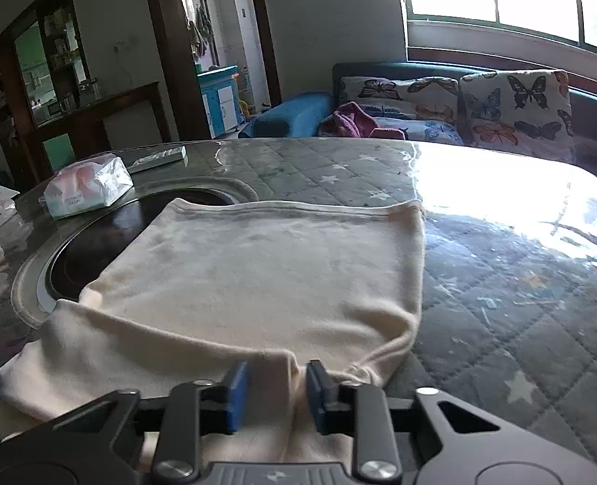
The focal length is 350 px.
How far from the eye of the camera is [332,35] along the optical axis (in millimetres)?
1761

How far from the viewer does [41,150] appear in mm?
2881

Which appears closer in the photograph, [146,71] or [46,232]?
[46,232]

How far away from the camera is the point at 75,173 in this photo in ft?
1.44

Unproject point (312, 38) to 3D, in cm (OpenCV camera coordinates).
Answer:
(10.5, -121.5, 180.1)

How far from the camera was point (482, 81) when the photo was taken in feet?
4.66

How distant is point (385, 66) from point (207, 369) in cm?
188.9

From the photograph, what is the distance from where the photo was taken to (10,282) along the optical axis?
329 mm

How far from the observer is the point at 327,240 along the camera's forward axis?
0.29 meters

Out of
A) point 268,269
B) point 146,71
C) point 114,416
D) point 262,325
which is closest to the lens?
point 114,416

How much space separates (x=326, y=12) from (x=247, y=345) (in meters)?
2.06

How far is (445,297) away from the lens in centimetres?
22.8

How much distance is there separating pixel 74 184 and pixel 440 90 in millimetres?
1655

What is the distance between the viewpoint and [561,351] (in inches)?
6.67

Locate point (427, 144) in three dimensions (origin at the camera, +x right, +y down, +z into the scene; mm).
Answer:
(204, -159, 511)

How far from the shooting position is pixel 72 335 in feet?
0.67

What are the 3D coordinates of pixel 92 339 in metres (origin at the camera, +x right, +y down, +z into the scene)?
(-0.142, 0.064, 0.202)

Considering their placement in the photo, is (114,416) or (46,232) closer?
(114,416)

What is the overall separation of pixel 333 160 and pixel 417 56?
6.104 feet

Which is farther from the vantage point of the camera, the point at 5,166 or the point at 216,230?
the point at 5,166

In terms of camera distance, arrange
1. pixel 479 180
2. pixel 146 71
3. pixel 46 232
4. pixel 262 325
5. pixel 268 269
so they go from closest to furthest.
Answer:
1. pixel 262 325
2. pixel 268 269
3. pixel 479 180
4. pixel 46 232
5. pixel 146 71

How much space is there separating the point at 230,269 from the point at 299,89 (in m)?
1.97

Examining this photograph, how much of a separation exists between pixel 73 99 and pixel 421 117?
8.119 feet
